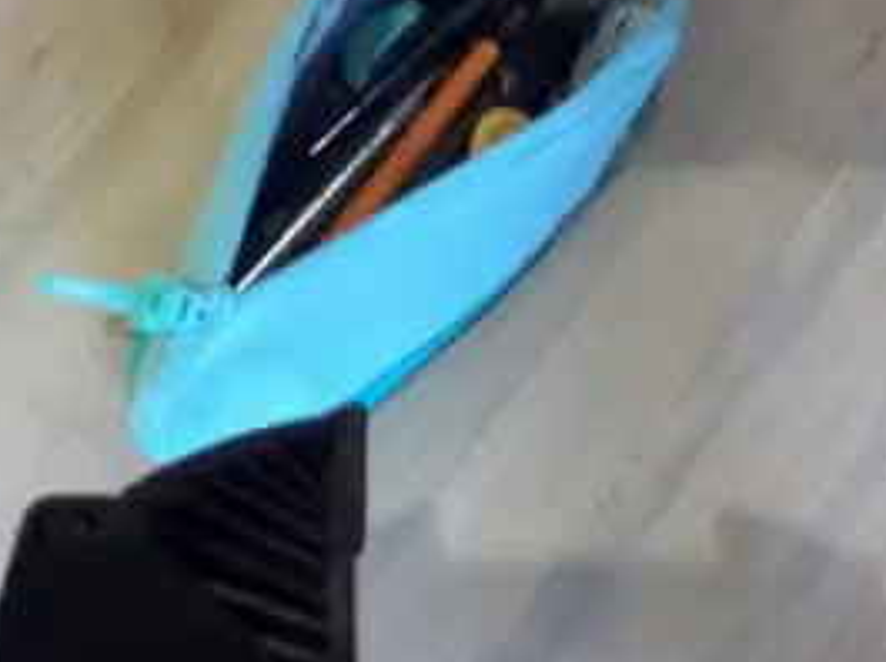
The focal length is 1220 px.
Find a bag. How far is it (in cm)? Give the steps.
Pixel: (259, 356)
Edge pixels: (255, 88), (501, 289)
Size in pixels = √((501 − 255)² + (289 − 88)²) = 318 px
Physical size ≈ 10.9 cm
Distance from the camera = focal length × physical size ÷ size in pixels = 1220 × 10.9 ÷ 318 = 41.8 cm
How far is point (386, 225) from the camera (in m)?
0.363
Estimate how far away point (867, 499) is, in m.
0.425
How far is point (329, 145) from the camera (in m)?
0.436
